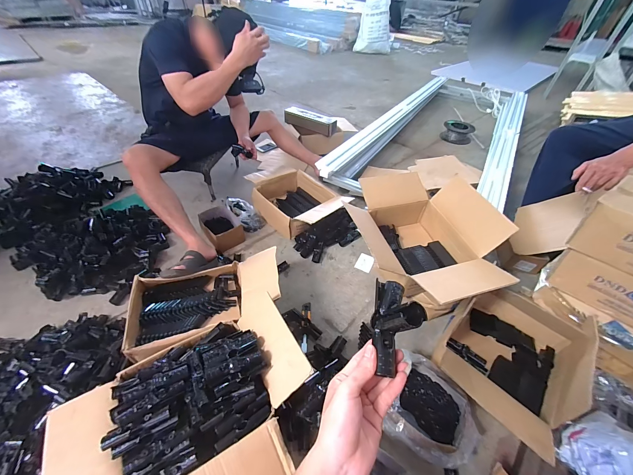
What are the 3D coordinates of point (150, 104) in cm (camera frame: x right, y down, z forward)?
(-73.1, -58.4, 117.3)

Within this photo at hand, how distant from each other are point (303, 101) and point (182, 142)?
1.618 metres

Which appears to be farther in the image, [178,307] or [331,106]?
[331,106]

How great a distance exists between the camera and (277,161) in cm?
178.8

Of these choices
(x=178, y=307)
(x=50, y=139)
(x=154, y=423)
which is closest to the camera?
(x=154, y=423)

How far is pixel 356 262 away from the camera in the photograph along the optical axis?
1166mm

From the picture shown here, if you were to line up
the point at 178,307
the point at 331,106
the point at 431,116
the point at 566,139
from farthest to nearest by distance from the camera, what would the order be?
1. the point at 331,106
2. the point at 431,116
3. the point at 566,139
4. the point at 178,307

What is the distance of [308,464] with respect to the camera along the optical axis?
279 mm

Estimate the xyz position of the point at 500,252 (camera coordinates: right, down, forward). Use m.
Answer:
(0.825, 0.068, 1.192)

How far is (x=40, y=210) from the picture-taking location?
1198 millimetres

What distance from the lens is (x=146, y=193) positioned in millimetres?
993

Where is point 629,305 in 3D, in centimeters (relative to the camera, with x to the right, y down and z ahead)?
(77.3, 16.7, 65.9)

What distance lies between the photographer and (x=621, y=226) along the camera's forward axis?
59.7 centimetres

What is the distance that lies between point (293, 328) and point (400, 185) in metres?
0.677

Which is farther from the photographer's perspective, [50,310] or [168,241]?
[168,241]

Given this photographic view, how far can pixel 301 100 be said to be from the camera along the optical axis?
2527 mm

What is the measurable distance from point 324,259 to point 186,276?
547 mm

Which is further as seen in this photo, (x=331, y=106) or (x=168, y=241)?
(x=331, y=106)

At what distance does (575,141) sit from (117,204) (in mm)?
2078

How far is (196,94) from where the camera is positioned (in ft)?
3.208

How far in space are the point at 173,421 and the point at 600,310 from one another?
1.095m

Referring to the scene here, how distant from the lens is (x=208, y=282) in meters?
0.973

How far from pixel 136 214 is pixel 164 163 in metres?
0.364
